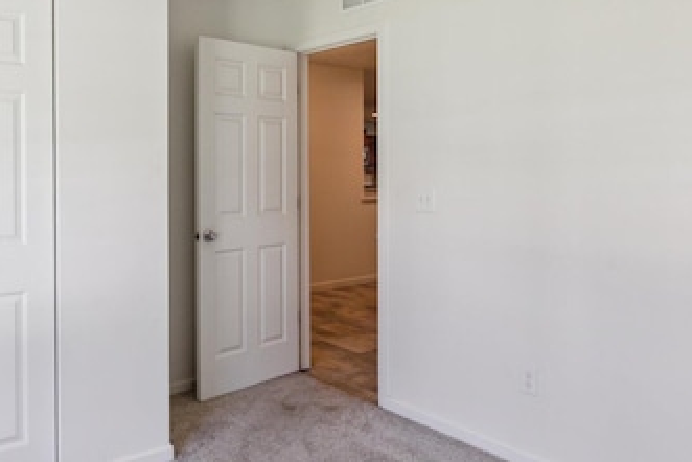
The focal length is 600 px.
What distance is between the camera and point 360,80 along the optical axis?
653 centimetres

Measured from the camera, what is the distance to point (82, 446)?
2.57m

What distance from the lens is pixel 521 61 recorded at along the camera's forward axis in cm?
267

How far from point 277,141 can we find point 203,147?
0.52m

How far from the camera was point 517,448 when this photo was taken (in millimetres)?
2845

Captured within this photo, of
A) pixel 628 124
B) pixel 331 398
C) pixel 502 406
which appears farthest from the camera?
pixel 331 398

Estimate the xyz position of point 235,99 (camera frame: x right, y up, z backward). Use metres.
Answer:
(-0.67, 0.79, -3.49)

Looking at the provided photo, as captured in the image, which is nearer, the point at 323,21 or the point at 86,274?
the point at 86,274

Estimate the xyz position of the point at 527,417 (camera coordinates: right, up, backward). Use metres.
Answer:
(0.79, -0.81, -2.79)

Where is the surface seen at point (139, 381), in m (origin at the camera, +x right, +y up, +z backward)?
(-0.92, -0.66, -2.69)

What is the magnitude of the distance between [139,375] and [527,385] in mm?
1719

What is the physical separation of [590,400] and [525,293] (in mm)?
485

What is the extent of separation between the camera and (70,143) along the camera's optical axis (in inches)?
94.9

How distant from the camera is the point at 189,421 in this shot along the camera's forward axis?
3.22 metres

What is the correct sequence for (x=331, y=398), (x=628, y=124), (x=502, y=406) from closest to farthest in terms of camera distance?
(x=628, y=124) → (x=502, y=406) → (x=331, y=398)

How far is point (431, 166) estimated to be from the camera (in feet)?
10.2

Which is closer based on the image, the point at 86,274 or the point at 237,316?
the point at 86,274

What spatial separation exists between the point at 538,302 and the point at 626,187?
63 cm

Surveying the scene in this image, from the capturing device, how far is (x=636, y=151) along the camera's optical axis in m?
2.36

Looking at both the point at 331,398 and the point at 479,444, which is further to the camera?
the point at 331,398

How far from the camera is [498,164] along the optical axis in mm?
2806

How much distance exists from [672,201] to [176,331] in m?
2.68

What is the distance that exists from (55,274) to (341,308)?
3.48 metres
